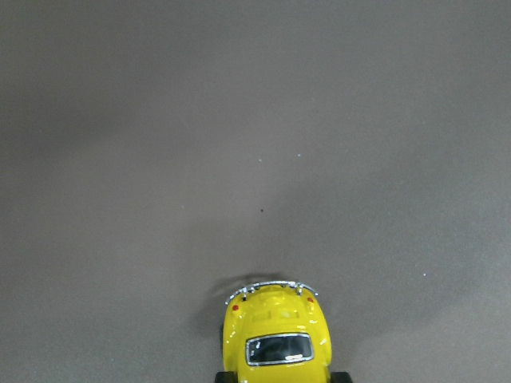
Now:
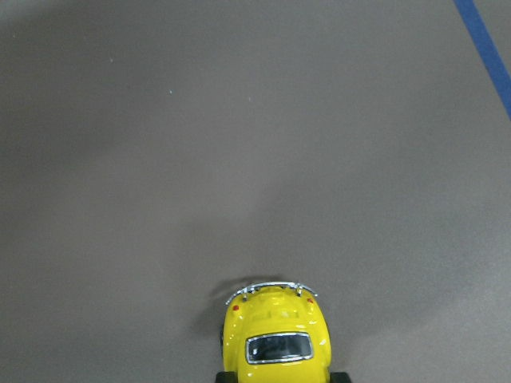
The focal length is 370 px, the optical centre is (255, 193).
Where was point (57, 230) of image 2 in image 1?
[90, 82]
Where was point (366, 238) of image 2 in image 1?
[387, 107]
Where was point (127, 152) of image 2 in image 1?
[159, 13]
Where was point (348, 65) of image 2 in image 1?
out of view
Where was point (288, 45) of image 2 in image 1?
out of view
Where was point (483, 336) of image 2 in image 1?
[495, 204]
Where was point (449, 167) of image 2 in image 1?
[471, 45]
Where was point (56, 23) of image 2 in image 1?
out of view
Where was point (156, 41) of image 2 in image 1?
out of view
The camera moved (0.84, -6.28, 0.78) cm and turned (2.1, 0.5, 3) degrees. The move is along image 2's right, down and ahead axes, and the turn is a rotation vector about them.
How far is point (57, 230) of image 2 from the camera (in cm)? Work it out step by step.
Same point in image 1: (90, 82)
Lens distortion: small
Corrected for the turn = (90, 82) rotated by (-2.1, -0.5, -3) degrees = (83, 105)
Parallax in y = 105 - 230 = -125 px
Pixels from centre = 105 - 193 = -88 px
Depth = (focal length * move down - pixels from centre * move ahead) / parallax = (370 * (-6.28) - (-88) * 0.78) / (-125) = (-2323.6 - (-68.64)) / (-125) = -2254.96 / (-125) = 18.0 cm
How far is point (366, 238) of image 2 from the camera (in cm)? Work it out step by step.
Same point in image 1: (387, 107)
Lens distortion: small
Corrected for the turn = (387, 107) rotated by (-2.1, -0.5, -3) degrees = (378, 115)
Parallax in y = 115 - 238 = -123 px
Pixels from centre = 115 - 193 = -78 px
Depth = (focal length * move down - pixels from centre * move ahead) / parallax = (370 * (-6.28) - (-78) * 0.78) / (-123) = (-2323.6 - (-60.84)) / (-123) = -2262.76 / (-123) = 18.4 cm
